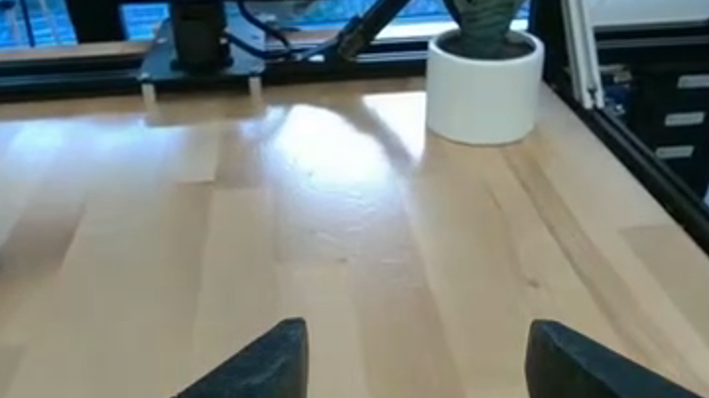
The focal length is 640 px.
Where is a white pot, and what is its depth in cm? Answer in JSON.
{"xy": [481, 89], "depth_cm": 51.9}
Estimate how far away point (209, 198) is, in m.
0.486
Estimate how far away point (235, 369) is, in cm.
8.4
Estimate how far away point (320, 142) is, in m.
0.556
